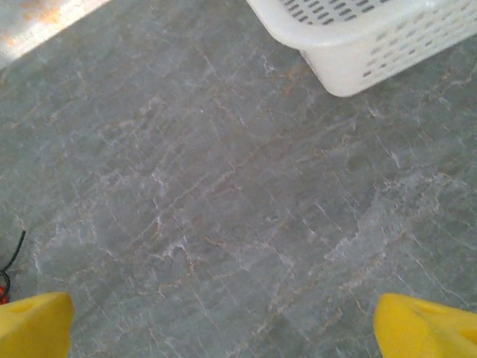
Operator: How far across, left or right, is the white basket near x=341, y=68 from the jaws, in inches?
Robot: right 2.9 in
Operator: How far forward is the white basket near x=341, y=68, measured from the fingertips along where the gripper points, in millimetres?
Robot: 142 mm
